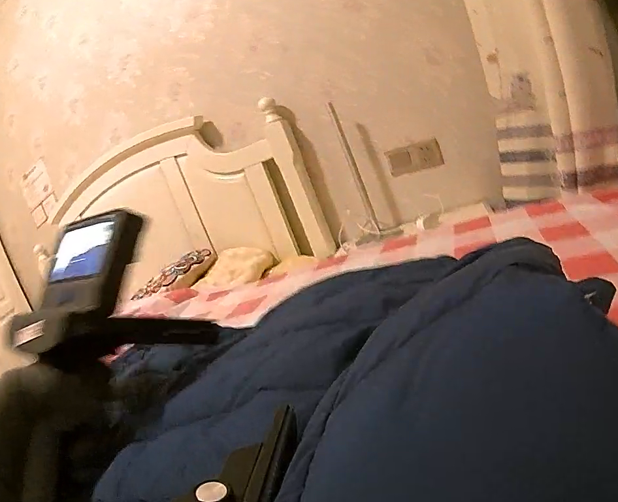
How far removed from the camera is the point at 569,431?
6.7cm

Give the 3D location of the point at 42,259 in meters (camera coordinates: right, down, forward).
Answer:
(-1.437, -0.021, 1.849)

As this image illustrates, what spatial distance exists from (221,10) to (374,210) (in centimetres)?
91.6

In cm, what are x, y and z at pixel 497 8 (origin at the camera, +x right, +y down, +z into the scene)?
(43.1, -62.1, 79.1)

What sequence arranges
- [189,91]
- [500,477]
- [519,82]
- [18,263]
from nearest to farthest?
[500,477]
[519,82]
[189,91]
[18,263]

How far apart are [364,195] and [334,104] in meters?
0.319

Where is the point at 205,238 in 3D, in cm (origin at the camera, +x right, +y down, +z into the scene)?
(-39.2, -5.6, 151.1)

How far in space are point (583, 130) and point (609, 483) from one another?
627 millimetres

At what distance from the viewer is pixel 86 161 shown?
1.598 meters

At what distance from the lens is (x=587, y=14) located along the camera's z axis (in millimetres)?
418

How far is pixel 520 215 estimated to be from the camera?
54.6 cm

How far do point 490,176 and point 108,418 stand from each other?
1.261 meters

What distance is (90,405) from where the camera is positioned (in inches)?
8.88

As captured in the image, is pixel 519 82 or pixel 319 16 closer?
pixel 519 82

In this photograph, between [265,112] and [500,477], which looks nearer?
[500,477]

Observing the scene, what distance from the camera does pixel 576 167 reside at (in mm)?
538

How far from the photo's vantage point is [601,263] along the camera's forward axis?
32.7cm

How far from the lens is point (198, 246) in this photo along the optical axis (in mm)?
1529

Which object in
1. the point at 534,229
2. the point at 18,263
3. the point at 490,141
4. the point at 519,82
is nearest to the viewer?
the point at 534,229

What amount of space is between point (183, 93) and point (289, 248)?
708 mm

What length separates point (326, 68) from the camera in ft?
4.070

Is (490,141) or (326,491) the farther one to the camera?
(490,141)

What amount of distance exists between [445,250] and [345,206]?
86.2 centimetres
